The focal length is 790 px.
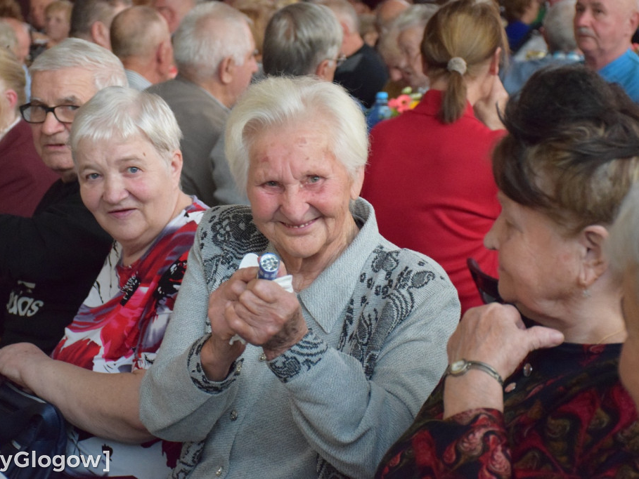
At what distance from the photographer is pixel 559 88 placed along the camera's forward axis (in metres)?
1.44

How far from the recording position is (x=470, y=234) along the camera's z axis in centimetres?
298

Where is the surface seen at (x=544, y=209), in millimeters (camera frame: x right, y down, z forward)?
(400, -53, 1403)

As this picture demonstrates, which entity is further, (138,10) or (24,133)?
(138,10)

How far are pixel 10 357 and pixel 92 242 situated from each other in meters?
0.48

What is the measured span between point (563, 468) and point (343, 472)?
21.8 inches

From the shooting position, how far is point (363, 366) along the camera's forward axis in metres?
1.81

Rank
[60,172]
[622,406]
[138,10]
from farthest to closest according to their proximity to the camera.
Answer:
[138,10]
[60,172]
[622,406]

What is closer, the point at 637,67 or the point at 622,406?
the point at 622,406

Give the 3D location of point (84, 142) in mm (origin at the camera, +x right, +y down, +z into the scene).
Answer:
(-697, -289, 2344)

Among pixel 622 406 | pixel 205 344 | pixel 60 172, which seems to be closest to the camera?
pixel 622 406

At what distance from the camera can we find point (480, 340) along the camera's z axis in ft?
4.77

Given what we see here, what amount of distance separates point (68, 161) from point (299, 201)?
1.34 metres

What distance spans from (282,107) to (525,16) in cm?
523

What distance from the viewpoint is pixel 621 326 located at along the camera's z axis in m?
1.44

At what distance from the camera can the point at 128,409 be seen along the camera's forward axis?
2.02m

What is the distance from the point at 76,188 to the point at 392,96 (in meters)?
2.96

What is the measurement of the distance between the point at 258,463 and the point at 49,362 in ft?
2.46

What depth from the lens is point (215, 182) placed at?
141 inches

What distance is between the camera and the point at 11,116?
363 cm

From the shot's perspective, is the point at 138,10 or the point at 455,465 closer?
the point at 455,465

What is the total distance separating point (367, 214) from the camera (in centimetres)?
207

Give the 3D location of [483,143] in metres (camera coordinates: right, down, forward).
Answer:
(0.61, -0.35, 2.92)
